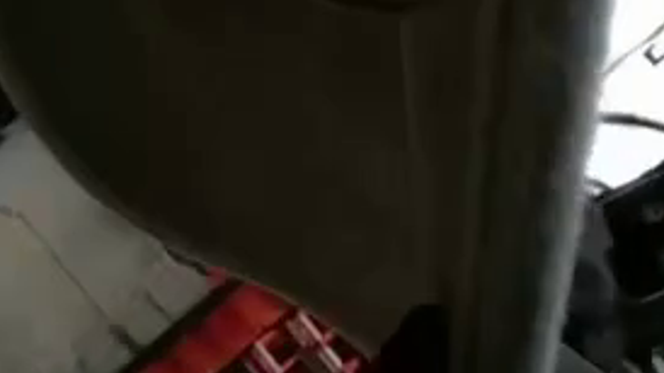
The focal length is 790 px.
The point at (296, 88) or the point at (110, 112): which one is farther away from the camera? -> The point at (110, 112).
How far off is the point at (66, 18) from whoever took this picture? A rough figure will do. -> 0.16 metres.
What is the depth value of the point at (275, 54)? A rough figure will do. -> 0.14 metres.
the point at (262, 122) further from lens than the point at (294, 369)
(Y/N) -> N.
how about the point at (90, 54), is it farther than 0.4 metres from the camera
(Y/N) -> N.
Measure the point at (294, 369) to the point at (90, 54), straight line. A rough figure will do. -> 2.18 metres.
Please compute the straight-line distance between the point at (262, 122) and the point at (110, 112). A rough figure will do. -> 0.04 metres.
